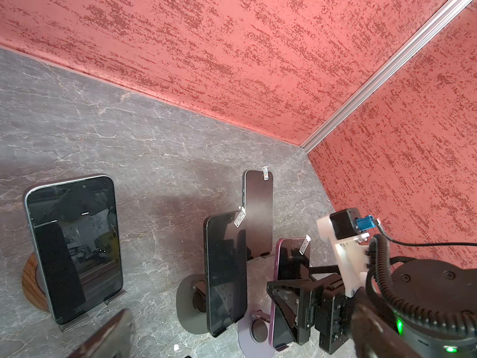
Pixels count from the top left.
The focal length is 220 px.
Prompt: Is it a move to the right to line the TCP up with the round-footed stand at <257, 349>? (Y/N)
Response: Y

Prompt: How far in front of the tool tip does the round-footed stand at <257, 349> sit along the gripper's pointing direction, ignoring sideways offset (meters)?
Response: 0.158 m

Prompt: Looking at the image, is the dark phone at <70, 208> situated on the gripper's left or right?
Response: left

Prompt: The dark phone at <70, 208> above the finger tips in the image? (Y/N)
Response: Y

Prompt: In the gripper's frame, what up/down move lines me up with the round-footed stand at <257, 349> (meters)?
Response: down 0.293 m

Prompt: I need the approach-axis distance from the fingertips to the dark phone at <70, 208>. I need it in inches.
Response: 4.6 in

